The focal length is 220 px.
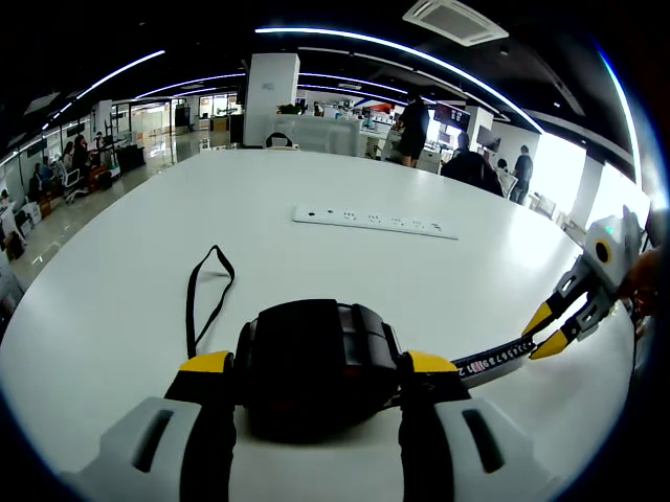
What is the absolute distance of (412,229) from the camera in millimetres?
346

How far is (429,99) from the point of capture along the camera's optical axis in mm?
4766

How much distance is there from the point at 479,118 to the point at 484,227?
6305 mm

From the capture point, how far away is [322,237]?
0.293 meters

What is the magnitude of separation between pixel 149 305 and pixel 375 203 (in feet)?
1.337

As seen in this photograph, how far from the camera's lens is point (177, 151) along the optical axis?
3.766 meters

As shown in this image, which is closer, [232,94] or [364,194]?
[364,194]

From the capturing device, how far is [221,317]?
170 mm

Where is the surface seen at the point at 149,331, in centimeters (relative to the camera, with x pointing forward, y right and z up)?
(13.8, -15.5, -7.0)

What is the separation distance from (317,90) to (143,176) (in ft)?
16.267

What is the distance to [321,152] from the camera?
2.903ft

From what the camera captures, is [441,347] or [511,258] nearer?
[441,347]

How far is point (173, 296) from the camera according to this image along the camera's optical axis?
17.5cm

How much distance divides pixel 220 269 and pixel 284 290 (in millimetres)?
76

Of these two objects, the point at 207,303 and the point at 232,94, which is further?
the point at 232,94

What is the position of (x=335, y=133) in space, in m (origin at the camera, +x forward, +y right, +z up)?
(0.890, 0.042, 0.532)

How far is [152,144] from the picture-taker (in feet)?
11.835
